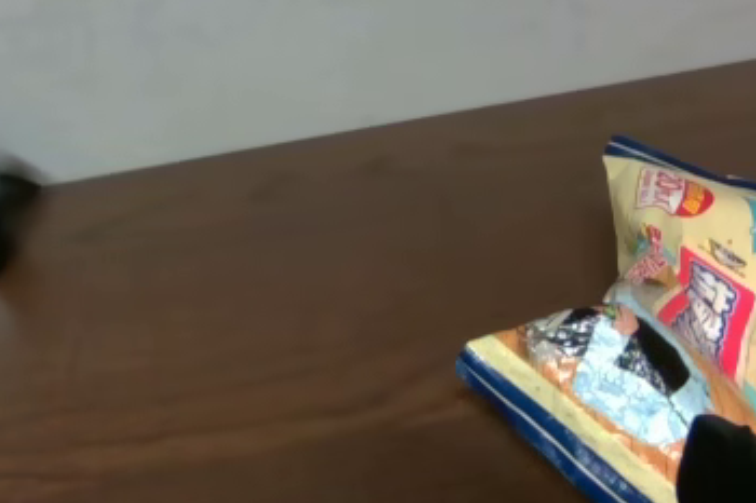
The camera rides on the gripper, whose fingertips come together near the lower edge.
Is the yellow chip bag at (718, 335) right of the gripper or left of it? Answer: right
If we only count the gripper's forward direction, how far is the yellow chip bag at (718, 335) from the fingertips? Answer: around 19.2 cm
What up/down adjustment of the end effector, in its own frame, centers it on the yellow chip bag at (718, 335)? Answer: down by 9.7 cm
